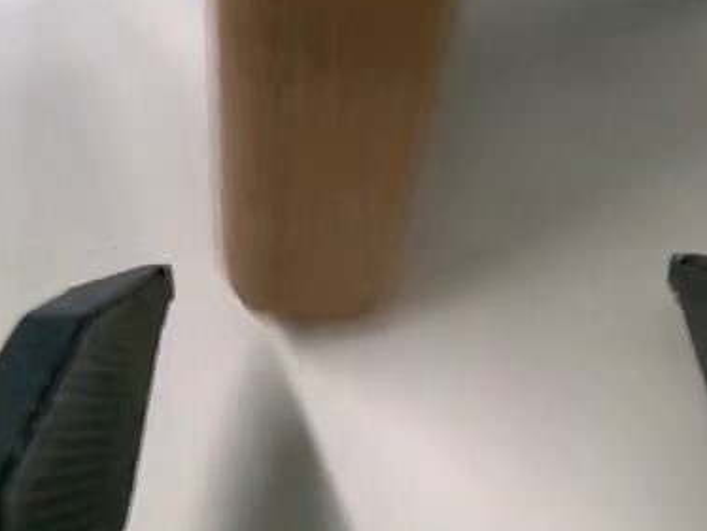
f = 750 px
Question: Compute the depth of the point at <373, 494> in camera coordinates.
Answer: It's about 4.5 inches away.

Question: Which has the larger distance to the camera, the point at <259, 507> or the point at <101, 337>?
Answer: the point at <259, 507>

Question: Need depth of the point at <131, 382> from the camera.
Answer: About 3.4 inches from the camera.

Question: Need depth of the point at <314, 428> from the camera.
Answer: I'd say 4.8 inches.

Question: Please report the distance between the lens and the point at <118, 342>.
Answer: Somewhere near 3.2 inches.

